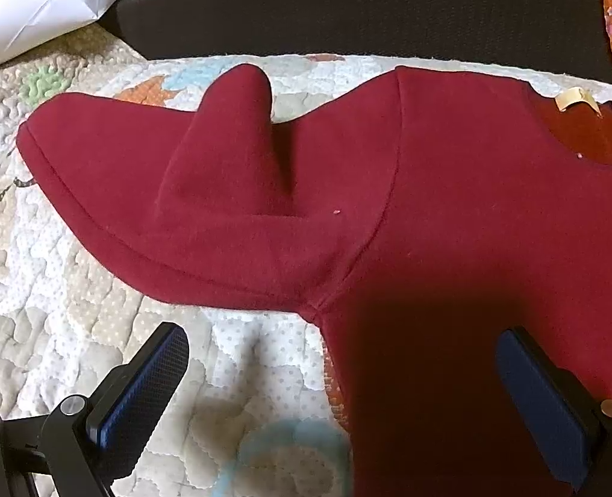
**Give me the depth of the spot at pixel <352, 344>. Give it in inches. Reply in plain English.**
From the lens, the spot at pixel <352, 344> is about 5.7 inches away.

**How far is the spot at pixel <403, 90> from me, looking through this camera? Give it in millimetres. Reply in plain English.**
The spot at pixel <403, 90> has a depth from the camera of 226 millimetres.

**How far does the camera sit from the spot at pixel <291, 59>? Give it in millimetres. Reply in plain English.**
Measured from the camera, the spot at pixel <291, 59> is 337 millimetres away.

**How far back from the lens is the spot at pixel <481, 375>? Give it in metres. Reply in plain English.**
Looking through the camera, the spot at pixel <481, 375> is about 0.127 metres away.

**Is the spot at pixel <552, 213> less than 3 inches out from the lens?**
nope

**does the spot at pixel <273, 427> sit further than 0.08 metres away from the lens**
yep

